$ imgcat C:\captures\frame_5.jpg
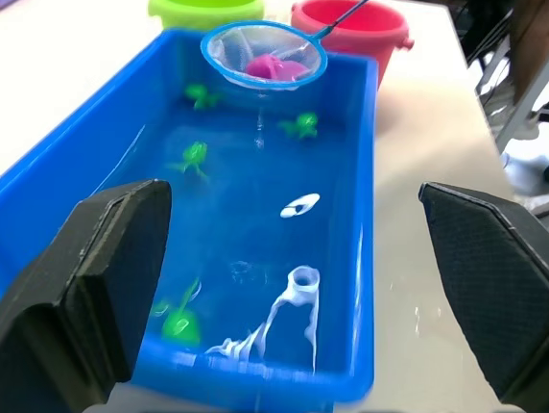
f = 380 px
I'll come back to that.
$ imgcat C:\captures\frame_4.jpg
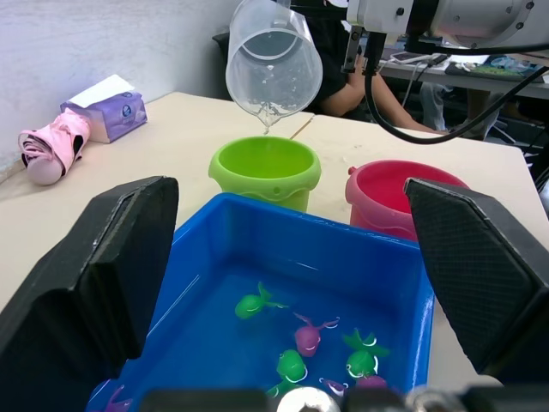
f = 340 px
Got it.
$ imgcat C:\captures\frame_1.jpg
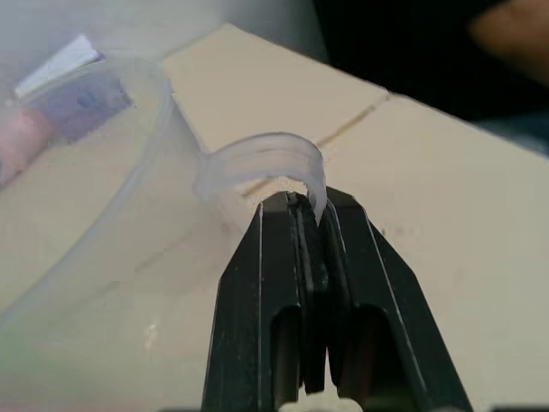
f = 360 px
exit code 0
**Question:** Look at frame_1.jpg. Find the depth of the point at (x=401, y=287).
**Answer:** ~6.0 cm

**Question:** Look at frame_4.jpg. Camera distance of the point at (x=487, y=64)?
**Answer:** ~107.9 cm

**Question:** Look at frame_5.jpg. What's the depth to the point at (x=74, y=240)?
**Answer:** ~6.2 cm

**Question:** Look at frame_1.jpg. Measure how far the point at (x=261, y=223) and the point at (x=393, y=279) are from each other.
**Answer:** ~2.7 cm

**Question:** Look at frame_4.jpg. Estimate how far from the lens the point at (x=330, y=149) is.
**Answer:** ~57.5 cm

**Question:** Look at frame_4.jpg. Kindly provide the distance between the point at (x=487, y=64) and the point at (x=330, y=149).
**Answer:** ~86.5 cm

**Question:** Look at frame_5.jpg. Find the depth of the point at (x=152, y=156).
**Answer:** ~29.1 cm

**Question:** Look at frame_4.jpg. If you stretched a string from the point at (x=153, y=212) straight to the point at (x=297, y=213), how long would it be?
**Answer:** ~21.2 cm

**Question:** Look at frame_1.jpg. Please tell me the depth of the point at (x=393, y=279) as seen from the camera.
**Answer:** ~6.0 cm

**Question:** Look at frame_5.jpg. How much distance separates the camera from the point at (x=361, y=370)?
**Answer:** ~13.6 cm

